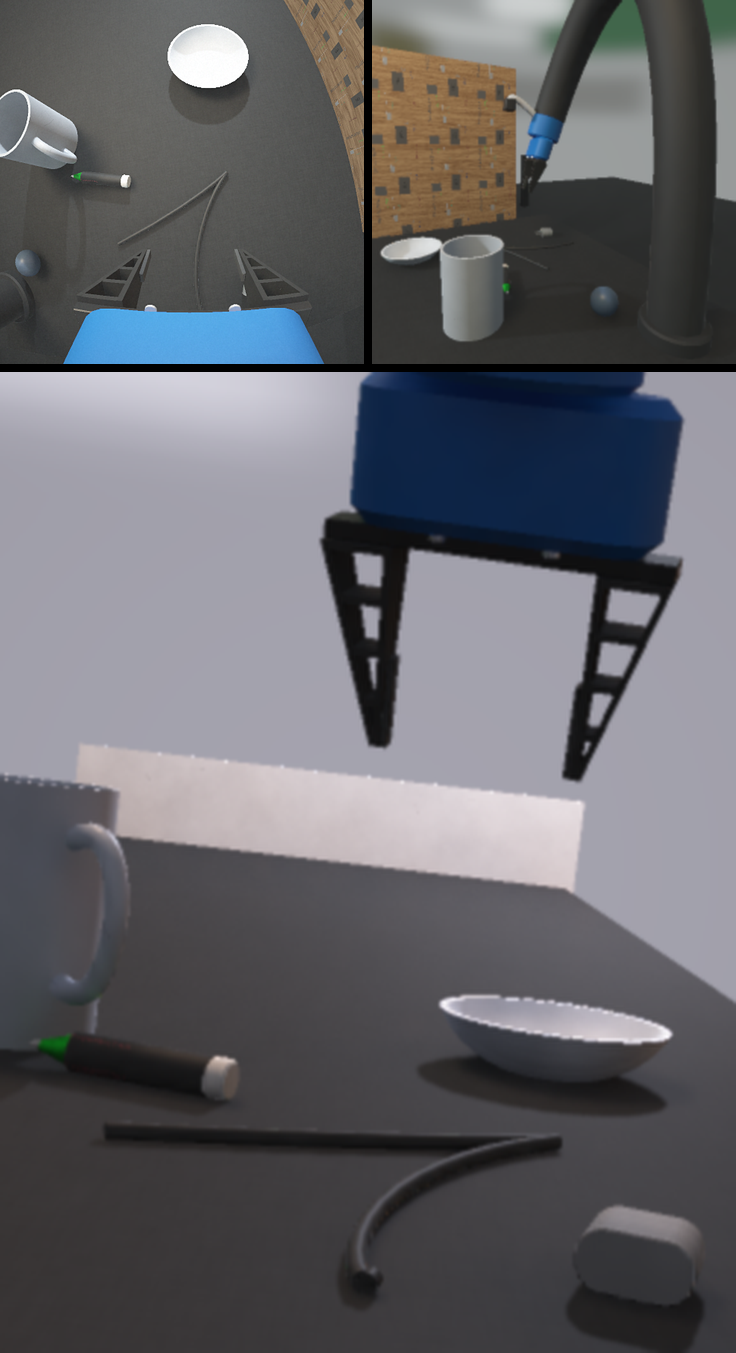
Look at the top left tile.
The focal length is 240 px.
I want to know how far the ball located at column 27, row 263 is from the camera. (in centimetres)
27.6 cm
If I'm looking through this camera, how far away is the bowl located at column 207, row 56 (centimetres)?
30.5 cm
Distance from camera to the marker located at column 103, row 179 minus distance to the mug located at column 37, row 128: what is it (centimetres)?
6.6 cm
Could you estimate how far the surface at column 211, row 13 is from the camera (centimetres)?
31.6 cm
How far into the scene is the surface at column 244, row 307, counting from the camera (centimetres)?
27.7 cm
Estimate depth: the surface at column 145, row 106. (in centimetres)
31.2 cm
